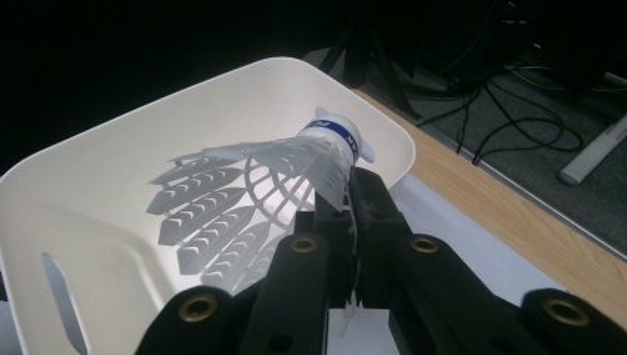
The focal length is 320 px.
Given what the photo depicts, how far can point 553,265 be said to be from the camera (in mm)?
356

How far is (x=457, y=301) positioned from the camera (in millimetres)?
56

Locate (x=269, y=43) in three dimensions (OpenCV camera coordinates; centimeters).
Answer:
(-18.8, -58.0, 139.7)

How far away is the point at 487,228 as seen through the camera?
38.5cm

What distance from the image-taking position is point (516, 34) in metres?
1.571

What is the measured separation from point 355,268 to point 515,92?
5.977ft

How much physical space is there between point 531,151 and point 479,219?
3.808 ft

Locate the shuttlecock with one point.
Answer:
(283, 178)

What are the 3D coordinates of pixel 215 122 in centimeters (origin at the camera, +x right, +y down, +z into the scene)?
(-9.6, -5.4, 31.5)

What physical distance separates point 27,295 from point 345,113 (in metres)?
0.253

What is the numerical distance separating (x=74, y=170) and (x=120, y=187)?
0.142 feet

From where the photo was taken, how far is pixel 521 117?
1.445 m

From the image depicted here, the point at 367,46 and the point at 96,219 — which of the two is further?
the point at 367,46

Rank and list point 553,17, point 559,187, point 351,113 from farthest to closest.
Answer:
1. point 553,17
2. point 559,187
3. point 351,113

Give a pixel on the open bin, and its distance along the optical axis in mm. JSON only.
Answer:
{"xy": [95, 222], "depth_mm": 289}

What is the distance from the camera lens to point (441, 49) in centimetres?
137.6

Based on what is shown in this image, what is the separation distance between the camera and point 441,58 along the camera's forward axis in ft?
4.592

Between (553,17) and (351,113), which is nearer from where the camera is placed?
(351,113)

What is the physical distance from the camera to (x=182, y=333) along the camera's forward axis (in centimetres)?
5.3
